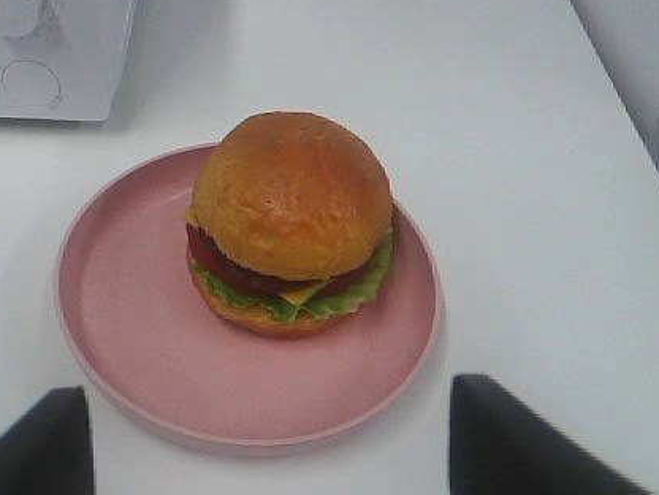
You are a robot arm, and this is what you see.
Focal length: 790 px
> Which one is closer to the lens, the spot at (309, 88) or the spot at (189, 375), in this image?
The spot at (189, 375).
> How far apart, point to point, are the spot at (208, 88) and the spot at (295, 130)?
7.9 inches.
> Please give distance of the spot at (309, 88) from the spot at (398, 180).
4.4 inches.
